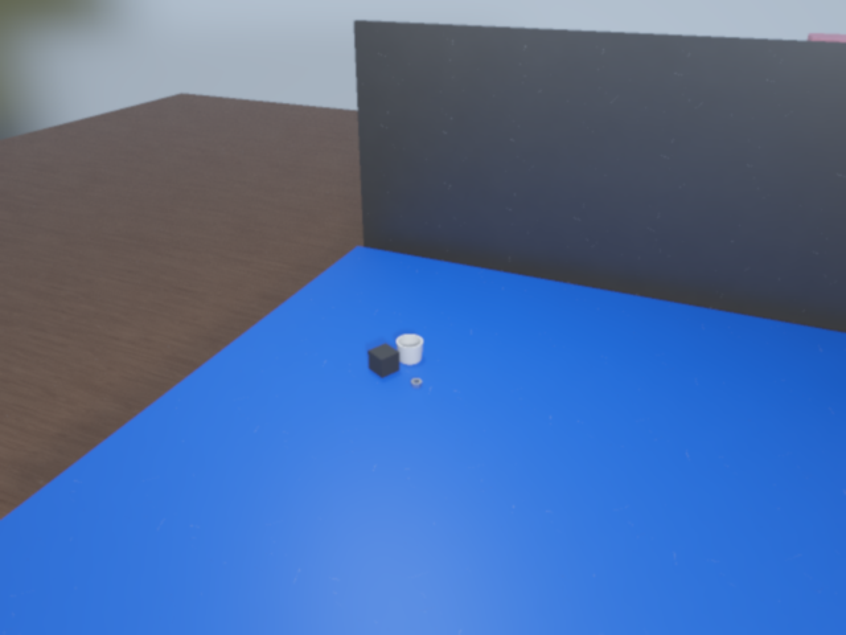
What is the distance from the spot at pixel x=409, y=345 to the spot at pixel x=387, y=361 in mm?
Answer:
81
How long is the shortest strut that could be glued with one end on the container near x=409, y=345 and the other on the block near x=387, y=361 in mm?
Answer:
15
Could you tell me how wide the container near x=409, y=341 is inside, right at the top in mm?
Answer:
39
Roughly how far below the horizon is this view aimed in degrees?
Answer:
29
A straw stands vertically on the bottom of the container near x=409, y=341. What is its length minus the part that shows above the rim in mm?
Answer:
29
